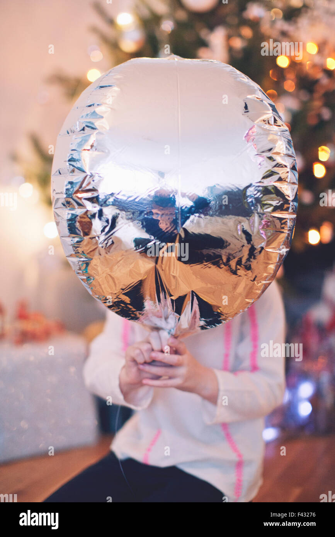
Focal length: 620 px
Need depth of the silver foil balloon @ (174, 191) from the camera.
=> 913 mm
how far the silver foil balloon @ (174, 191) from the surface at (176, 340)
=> 277 mm
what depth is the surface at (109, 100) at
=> 949 mm
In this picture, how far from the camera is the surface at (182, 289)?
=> 967 mm
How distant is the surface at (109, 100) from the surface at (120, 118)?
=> 40 mm
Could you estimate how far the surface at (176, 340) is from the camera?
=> 1057 mm
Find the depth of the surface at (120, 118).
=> 932 mm
